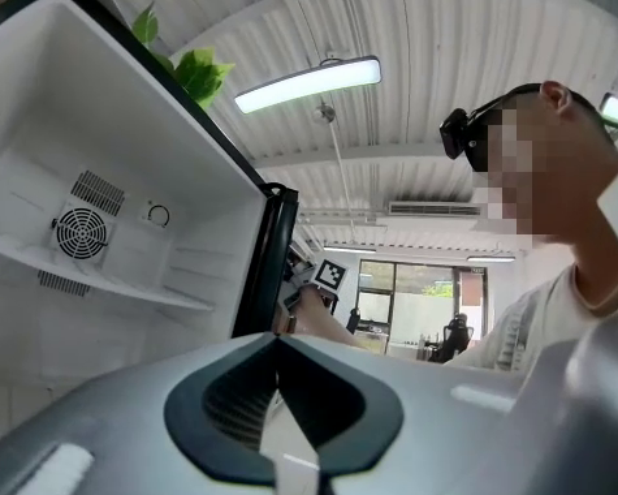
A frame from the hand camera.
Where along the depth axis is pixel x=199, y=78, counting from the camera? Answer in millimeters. Maybe 238 millimeters.
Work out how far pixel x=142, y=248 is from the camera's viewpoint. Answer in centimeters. I'd estimate 28.3 centimeters.
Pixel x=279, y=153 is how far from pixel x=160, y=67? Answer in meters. I get 2.609 meters.
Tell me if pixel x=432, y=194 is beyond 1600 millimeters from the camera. Yes
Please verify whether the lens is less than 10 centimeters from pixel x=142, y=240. No
